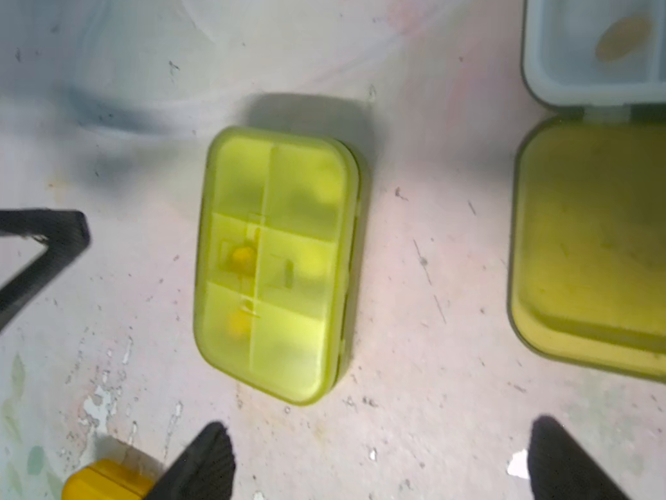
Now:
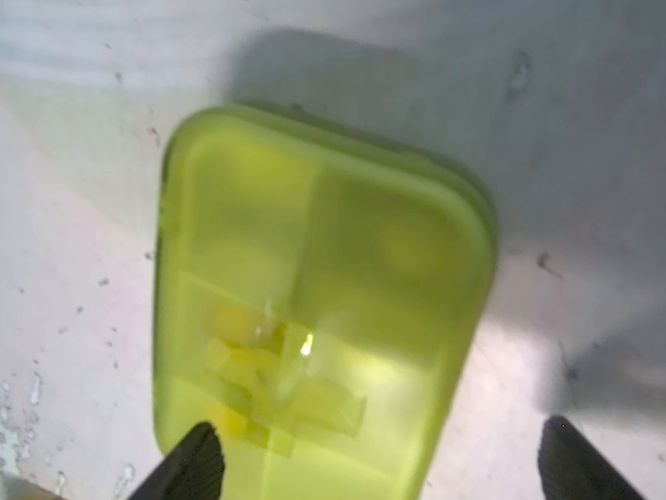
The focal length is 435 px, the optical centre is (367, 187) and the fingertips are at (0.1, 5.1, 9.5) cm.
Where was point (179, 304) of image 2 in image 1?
[212, 235]
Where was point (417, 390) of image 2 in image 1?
[328, 266]
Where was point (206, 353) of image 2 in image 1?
[222, 255]
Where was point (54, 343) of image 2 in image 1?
[143, 310]
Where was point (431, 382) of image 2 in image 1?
[333, 255]
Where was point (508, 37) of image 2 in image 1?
[364, 79]
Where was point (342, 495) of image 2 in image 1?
[294, 348]
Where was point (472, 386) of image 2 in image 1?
[371, 280]
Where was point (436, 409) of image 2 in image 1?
[338, 275]
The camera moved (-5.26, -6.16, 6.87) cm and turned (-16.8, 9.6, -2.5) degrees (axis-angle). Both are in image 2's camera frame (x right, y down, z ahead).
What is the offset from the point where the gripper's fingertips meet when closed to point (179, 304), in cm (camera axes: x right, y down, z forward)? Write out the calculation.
In image 1: (212, 235)
Lens distortion: small
Without the rotation = (212, 235) rotated by (16.8, -9.6, 2.5) degrees = (121, 96)
Disparity in y = 96 − 304 = -208 px
Pixels from centre = 96 − 187 = -91 px
Depth = (focal length × move down − pixels from centre × move ahead) ÷ disparity = (435 × (-6.16) − (-91) × 6.87) ÷ (-208) = (-2679.6 − (-625.17)) ÷ (-208) = -2054.43 ÷ (-208) = 9.9 cm
Right of the camera ≈ -4.3 cm
Down from the camera ≈ 2.5 cm
Offset = (right, down, depth) − fingertips = (-4.3, 2.5, 9.9) − (0.1, 5.1, 9.5) = (-4.4, -2.6, 0.4) cm
If I closed now, would that point be between the fingertips? no
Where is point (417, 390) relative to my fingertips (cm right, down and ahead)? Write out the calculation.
In image 1: (328, 266)
Lens distortion: small
Without the rotation = (328, 266) rotated by (16.8, -9.6, 2.5) degrees = (252, 134)
Disparity in y = 134 − 390 = -256 px
Pixels from centre = 134 − 187 = -53 px
Depth = (focal length × move down − pixels from centre × move ahead) ÷ disparity = (435 × (-6.16) − (-53) × 6.87) ÷ (-256) = (-2679.6 − (-364.11)) ÷ (-256) = -2315.49 ÷ (-256) = 9.0 cm
Right of the camera ≈ 1.0 cm
Down from the camera ≈ 3.9 cm
Offset = (right, down, depth) − fingertips = (1.0, 3.9, 9.0) − (0.1, 5.1, 9.5) = (0.9, -1.2, -0.5) cm
If I closed now, would that point be between the fingertips? maybe
